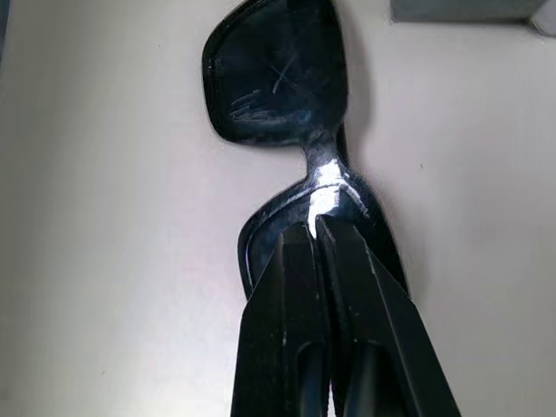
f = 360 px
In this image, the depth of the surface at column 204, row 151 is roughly 5.1 in.
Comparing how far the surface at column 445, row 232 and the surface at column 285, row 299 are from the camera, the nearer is the surface at column 285, row 299.
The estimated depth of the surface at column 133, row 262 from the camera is 4.9 in.
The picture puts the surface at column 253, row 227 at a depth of 4.3 in.
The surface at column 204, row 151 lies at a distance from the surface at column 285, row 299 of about 3.2 in.
